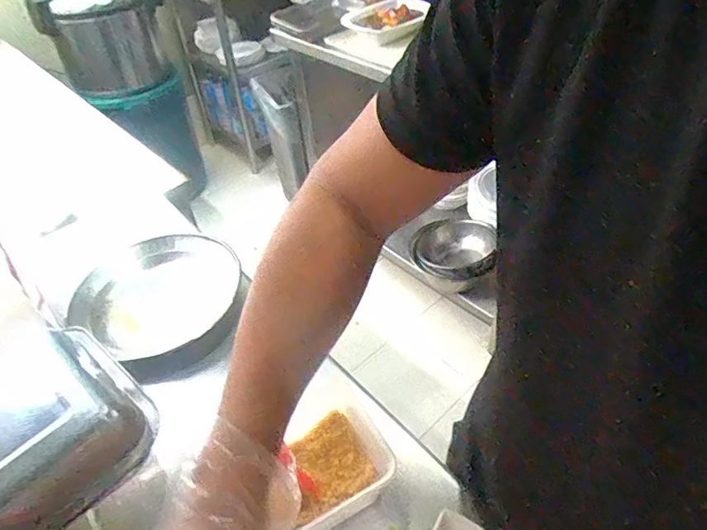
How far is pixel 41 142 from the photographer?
1.355 meters

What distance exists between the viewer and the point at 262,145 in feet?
7.249

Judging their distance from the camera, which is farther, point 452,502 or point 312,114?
point 312,114

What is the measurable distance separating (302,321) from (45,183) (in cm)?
147.1

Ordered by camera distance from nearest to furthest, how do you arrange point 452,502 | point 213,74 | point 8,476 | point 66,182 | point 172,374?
point 8,476
point 452,502
point 172,374
point 66,182
point 213,74

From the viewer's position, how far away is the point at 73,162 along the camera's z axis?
146.7cm

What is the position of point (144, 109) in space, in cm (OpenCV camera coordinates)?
(-74.4, -55.6, 177.7)

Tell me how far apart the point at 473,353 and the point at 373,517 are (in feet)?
3.727

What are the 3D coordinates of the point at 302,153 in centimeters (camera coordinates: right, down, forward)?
(-17.8, -39.0, 174.9)

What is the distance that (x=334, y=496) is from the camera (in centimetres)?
46.6

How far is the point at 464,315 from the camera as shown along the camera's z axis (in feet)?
5.022

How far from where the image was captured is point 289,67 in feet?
5.843

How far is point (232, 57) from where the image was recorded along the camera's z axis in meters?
2.039

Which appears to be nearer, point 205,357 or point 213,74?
point 205,357

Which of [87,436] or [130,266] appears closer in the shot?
[87,436]

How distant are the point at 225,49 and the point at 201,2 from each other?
0.855ft

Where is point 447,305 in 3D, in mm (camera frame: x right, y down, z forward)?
(308, 135, 1639)

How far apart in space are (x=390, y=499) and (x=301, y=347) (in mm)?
206

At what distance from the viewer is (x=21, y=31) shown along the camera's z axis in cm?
161.1

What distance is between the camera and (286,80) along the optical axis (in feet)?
5.665

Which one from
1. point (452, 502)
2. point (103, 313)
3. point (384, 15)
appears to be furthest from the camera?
point (384, 15)

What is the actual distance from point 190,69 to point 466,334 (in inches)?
60.87

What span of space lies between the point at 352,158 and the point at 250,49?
1971 millimetres
